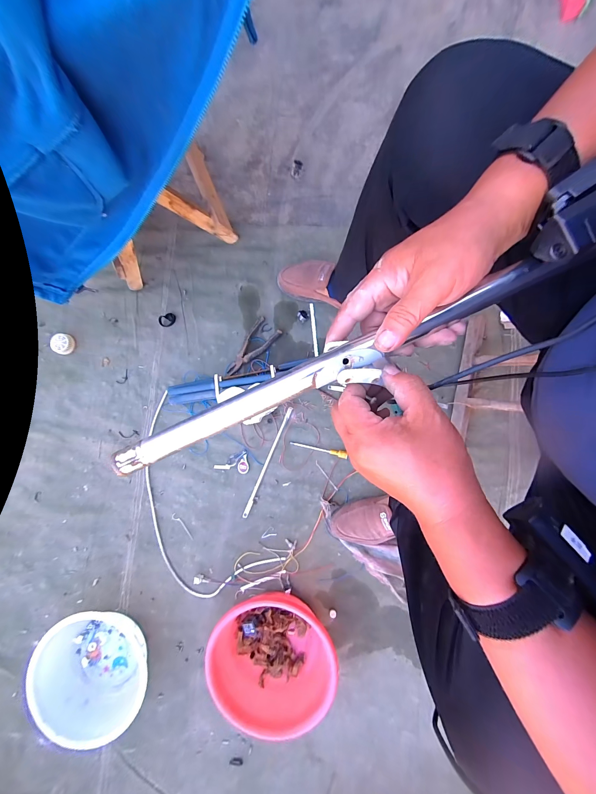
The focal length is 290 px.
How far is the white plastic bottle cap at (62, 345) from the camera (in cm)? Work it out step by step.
Edge pixels: (49, 344), (76, 344)
Real span ≈ 6.7 cm
Span in pixels = 76 - 49 = 27 px
Distance = focal length * real span / span in pixels = 290 * 6.7 / 27 = 72.0 cm
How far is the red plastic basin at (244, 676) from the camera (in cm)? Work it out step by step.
Edge pixels: (271, 591), (271, 741)
Real span ≈ 32.1 cm
Span in pixels = 741 - 591 = 150 px
Distance = focal length * real span / span in pixels = 290 * 32.1 / 150 = 62.1 cm
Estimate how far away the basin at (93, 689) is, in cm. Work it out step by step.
Edge pixels: (87, 611), (87, 750)
Real span ≈ 30.6 cm
Span in pixels = 750 - 611 = 139 px
Distance = focal length * real span / span in pixels = 290 * 30.6 / 139 = 63.8 cm
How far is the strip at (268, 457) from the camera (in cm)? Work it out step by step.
Edge pixels: (291, 407), (243, 518)
Real span ≈ 29.6 cm
Span in pixels = sqrt((291 - 243)^2 + (518 - 407)^2) = 121 px
Distance = focal length * real span / span in pixels = 290 * 29.6 / 121 = 70.9 cm
